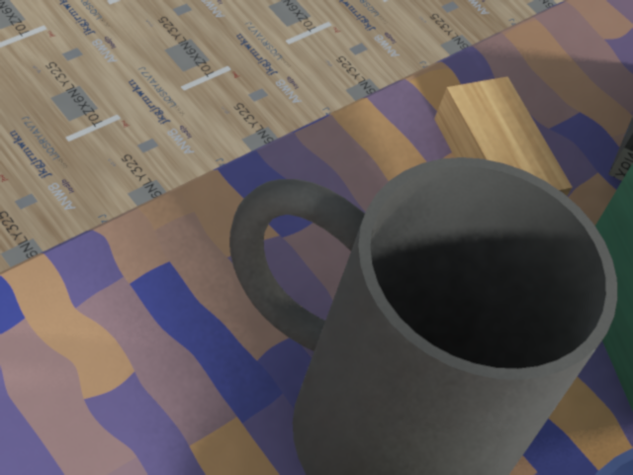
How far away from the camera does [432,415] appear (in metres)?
0.342

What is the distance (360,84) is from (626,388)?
1.314 meters

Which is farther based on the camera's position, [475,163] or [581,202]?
[581,202]

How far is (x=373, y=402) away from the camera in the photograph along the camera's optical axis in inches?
13.86

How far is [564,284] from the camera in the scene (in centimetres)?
37.2

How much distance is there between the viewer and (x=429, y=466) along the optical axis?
362 millimetres

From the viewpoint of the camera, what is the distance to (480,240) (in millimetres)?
387

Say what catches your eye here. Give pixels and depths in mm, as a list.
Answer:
- mug (459, 289): 406 mm

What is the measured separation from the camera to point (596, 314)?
34.8 cm

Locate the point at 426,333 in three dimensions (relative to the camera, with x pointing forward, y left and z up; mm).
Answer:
(428, -35, -30)

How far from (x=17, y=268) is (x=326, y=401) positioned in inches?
4.54

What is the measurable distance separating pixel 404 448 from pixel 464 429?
0.069 feet

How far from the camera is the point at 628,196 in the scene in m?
0.427

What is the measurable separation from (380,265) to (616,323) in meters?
0.098

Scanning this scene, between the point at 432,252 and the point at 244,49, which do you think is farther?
the point at 244,49

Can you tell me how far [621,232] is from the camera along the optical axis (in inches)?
17.08

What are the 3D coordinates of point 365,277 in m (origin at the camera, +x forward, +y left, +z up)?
(0.334, -0.012, -0.010)

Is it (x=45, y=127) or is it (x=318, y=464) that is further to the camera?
(x=45, y=127)
